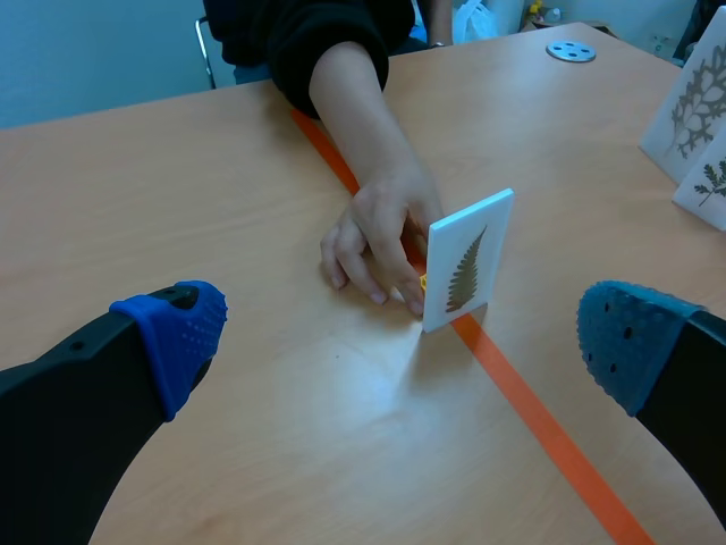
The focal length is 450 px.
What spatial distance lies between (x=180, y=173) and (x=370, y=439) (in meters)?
0.328

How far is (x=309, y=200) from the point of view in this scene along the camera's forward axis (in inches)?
16.80

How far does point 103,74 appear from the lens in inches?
36.74

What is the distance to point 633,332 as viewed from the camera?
0.091 m

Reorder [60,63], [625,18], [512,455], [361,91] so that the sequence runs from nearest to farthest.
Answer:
1. [512,455]
2. [361,91]
3. [60,63]
4. [625,18]

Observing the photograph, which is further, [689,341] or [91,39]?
[91,39]

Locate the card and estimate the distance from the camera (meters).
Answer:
(467, 261), 0.300 meters

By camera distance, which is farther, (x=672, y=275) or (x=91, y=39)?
(x=91, y=39)

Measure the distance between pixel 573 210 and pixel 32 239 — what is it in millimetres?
493

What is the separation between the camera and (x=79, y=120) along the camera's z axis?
1.647ft

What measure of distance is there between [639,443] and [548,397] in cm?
6.0

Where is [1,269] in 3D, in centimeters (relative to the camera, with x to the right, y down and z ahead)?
(-29.9, -1.0, 36.2)

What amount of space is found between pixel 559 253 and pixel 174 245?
336 millimetres

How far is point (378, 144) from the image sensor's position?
0.379 meters

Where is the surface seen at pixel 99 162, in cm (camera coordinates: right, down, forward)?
(-27.5, -12.2, 45.4)

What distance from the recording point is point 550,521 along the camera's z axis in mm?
253

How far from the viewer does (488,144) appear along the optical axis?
49.5 cm

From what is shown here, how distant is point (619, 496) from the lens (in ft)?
0.863
